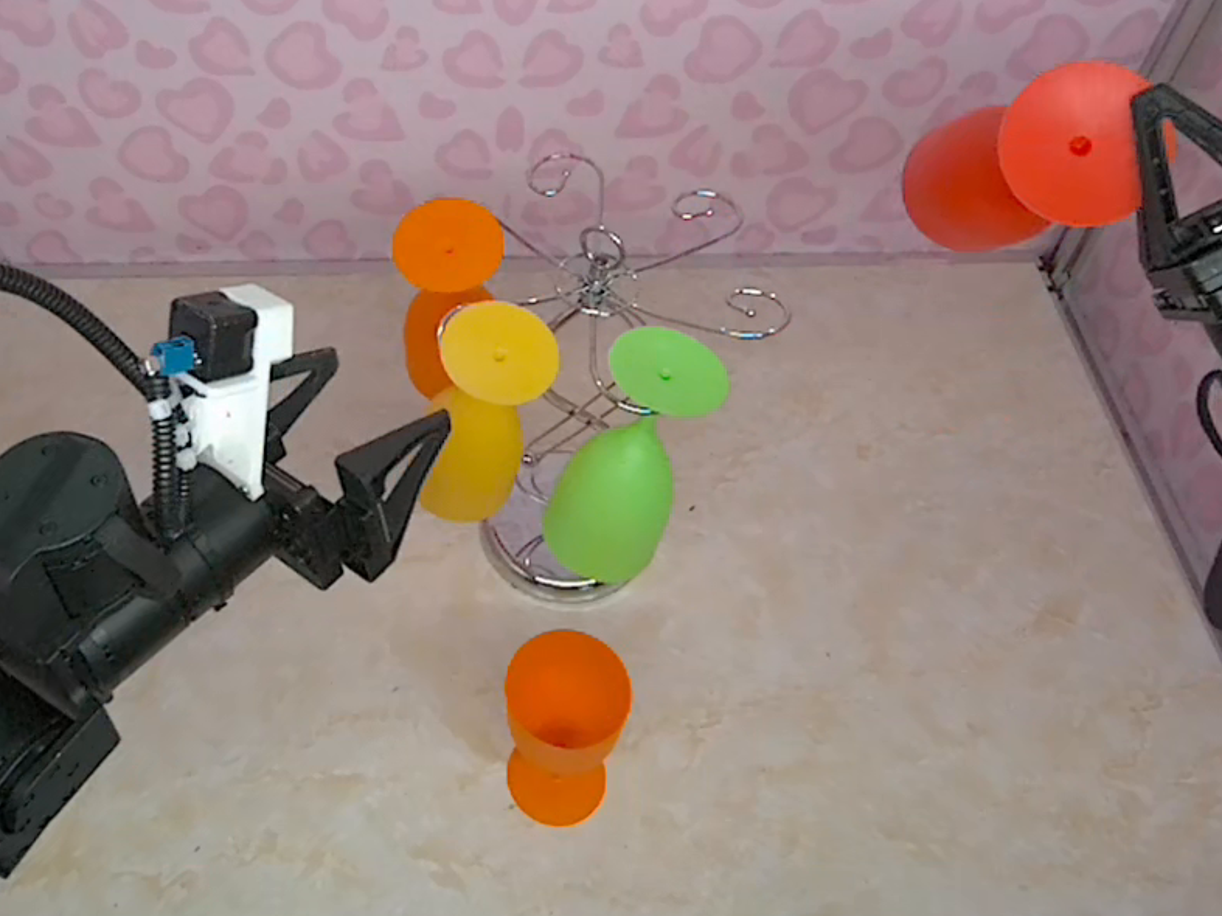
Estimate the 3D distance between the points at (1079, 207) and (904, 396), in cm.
61.5
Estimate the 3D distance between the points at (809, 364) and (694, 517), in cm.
22.2
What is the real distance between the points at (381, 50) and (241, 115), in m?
0.16
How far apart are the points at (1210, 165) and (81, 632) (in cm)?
105.3
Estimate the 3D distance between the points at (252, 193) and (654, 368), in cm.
61.4
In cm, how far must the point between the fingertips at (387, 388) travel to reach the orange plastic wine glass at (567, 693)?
28.0
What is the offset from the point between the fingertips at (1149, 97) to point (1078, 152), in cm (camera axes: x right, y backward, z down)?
-2.8, -0.8, 2.4
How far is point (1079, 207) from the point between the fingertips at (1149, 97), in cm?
5.7
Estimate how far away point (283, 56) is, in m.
1.07
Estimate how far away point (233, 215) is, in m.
1.21
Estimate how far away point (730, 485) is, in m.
1.06
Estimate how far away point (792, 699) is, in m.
0.93
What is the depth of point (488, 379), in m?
0.71
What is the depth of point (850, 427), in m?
1.10
